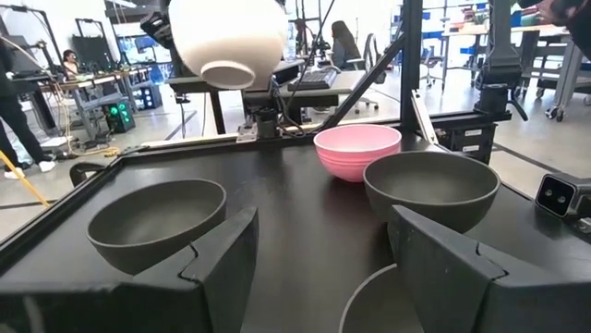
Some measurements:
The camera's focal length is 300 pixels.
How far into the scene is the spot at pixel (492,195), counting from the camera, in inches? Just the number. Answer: 12.0
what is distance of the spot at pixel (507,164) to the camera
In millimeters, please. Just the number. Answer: 2338
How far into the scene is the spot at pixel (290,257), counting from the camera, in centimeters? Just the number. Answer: 36.2
